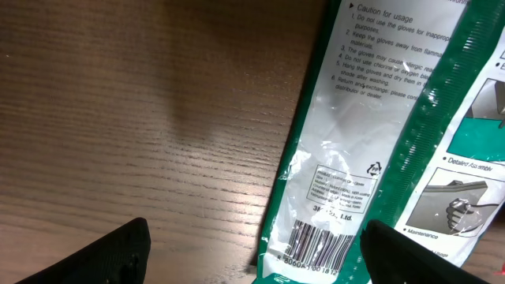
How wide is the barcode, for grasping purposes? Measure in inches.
approx. 1.3 inches
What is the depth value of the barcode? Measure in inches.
approx. 6.0 inches
